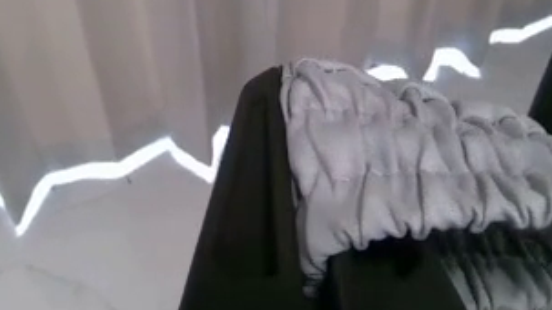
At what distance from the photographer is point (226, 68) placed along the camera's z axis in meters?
1.241

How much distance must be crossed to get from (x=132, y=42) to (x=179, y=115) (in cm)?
20.2

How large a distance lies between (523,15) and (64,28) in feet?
4.115

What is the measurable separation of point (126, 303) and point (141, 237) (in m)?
0.145

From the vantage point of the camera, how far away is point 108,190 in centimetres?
127.2

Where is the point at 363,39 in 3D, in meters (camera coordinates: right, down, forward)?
(0.208, -0.277, 1.415)

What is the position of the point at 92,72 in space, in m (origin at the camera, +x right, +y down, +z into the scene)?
(-0.354, -0.160, 1.118)

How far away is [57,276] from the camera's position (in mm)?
1129

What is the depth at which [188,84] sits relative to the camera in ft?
3.944

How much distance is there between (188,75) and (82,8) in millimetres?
255

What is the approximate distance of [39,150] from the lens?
1197 mm

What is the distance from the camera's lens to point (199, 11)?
1.109 meters

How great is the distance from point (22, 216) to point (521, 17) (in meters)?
1.388

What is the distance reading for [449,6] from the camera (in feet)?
4.772

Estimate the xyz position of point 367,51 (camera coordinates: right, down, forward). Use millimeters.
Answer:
(222, -254, 1455)

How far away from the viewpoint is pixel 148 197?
49.95 inches

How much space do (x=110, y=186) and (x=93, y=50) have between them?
326 millimetres

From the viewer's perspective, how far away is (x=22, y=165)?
116.8cm
